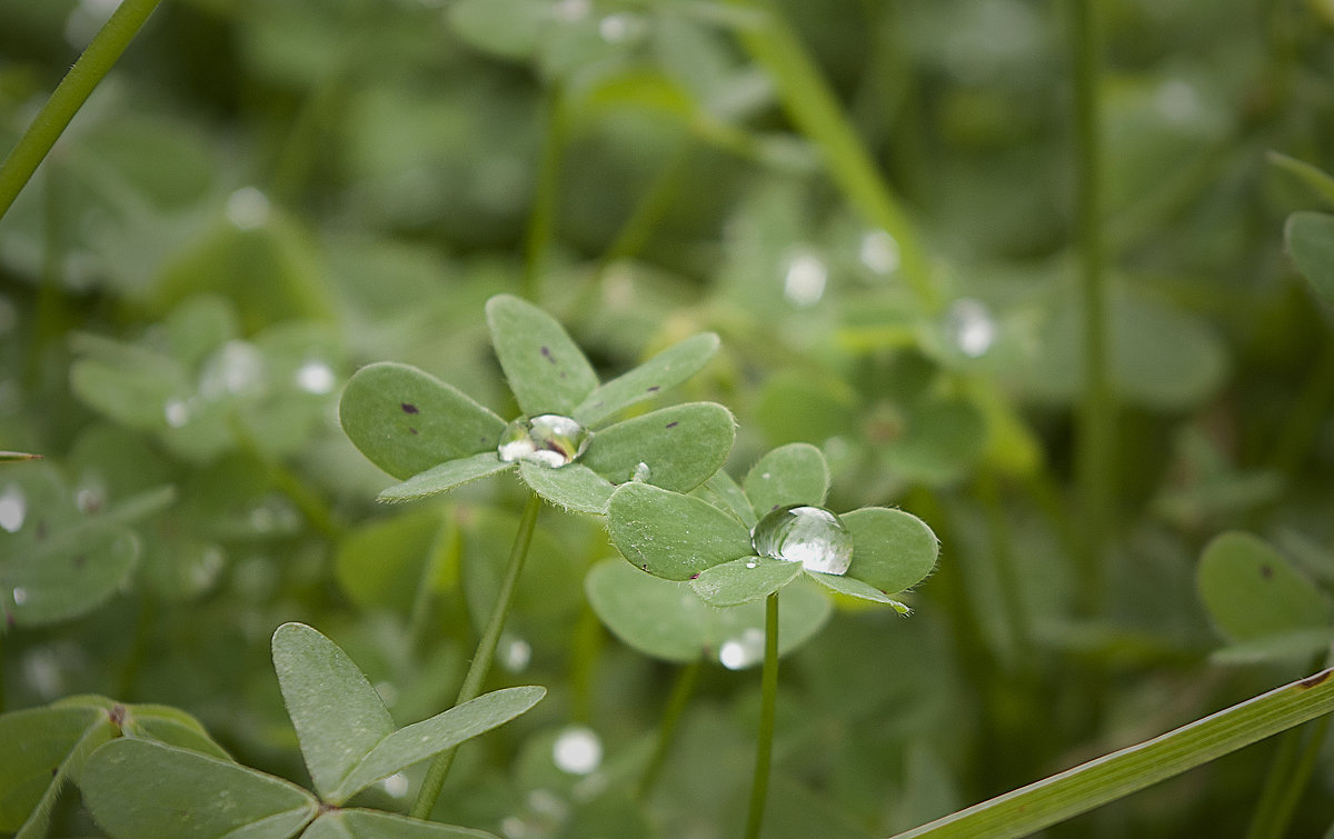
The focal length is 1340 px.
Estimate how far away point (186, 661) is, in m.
0.092
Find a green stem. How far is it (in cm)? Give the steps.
Pixel: (483, 652)
Edge pixels: (421, 818), (539, 498)
Apparent size = sqrt((539 - 421)**2 + (818 - 498)**2) = 341 px
Physical size ~ 1.7 cm
Depth = focal length * physical size / apparent size = 1340 * 1.7 / 341 = 6.7 cm
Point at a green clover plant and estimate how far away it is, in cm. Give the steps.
Pixel: (535, 439)
Edge pixels: (382, 499), (715, 347)
Apparent size = sqrt((715 - 382)**2 + (499 - 347)**2) = 366 px
Physical size ~ 1.9 cm
Depth = focal length * physical size / apparent size = 1340 * 1.9 / 366 = 7.0 cm
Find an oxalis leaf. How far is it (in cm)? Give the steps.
Pixel: (365, 719)
Edge pixels: (285, 700), (535, 703)
Apparent size = sqrt((535 - 285)**2 + (703 - 700)**2) = 250 px
Physical size ~ 1.2 cm
Depth = focal length * physical size / apparent size = 1340 * 1.2 / 250 = 6.4 cm
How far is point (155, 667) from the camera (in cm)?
9.2
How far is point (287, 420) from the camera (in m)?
0.096
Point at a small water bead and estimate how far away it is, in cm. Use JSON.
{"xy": [805, 539], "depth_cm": 6.7}
